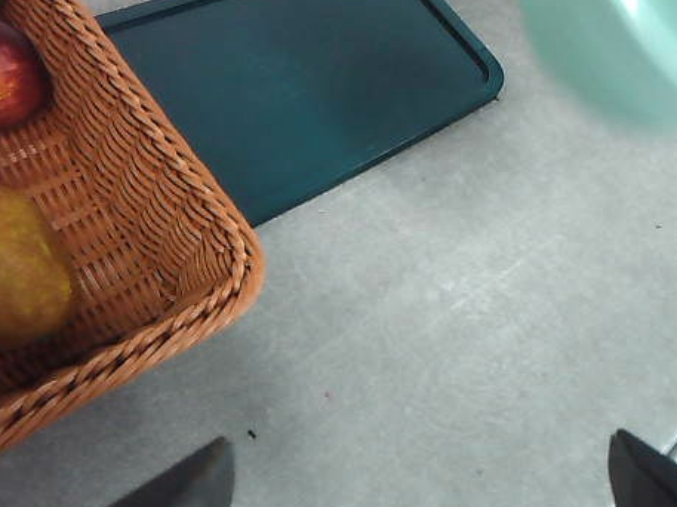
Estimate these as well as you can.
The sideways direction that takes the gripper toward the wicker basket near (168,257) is left.
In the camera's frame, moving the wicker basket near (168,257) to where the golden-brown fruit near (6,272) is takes 4.3 cm left, 0.9 cm down and 6.1 cm back.
